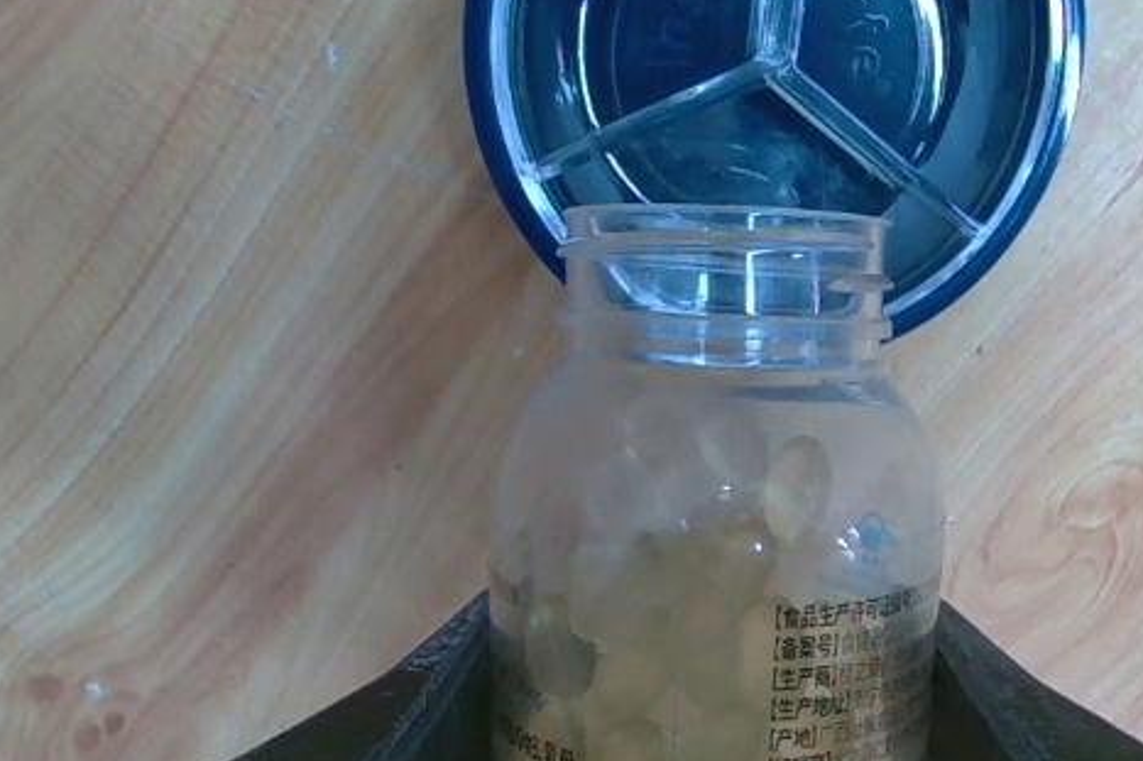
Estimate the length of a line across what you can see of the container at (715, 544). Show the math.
Real size ≈ 4.5 cm
Edges: (495, 632), (928, 637)
Apparent size = sqrt((928 - 495)^2 + (637 - 632)^2) = 433 px
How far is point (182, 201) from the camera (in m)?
0.140
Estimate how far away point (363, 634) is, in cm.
16.8
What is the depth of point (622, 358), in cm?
10.2
